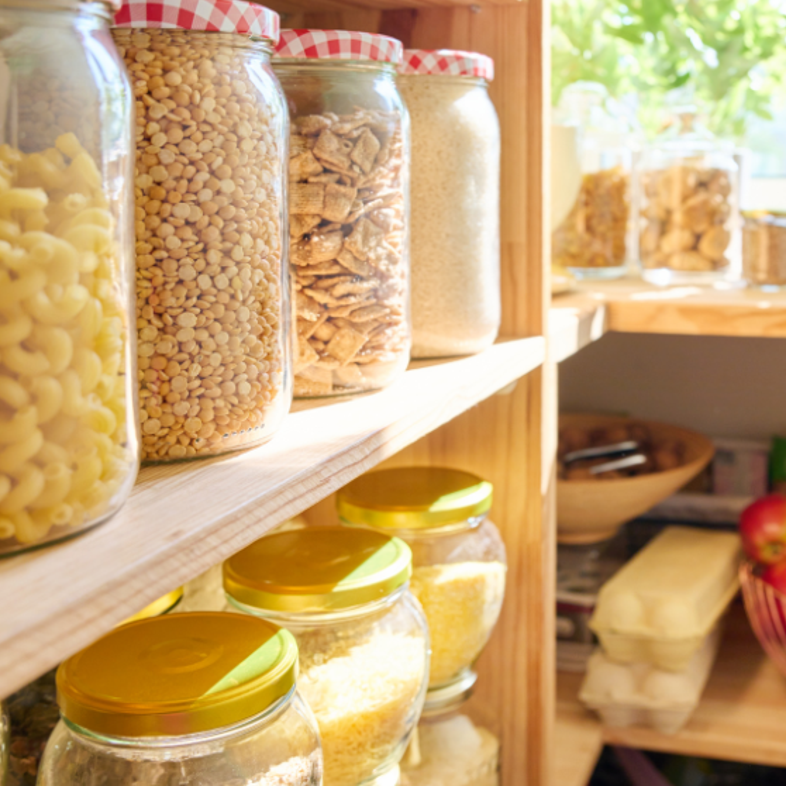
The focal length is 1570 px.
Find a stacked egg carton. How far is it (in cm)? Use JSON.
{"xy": [661, 628], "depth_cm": 147.3}
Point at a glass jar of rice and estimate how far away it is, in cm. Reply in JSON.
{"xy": [452, 202], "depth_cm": 103.2}
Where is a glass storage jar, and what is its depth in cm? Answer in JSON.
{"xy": [209, 223], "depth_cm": 76.8}
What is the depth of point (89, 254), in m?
0.675
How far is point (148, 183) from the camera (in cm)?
75.7
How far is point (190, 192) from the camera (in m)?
0.762
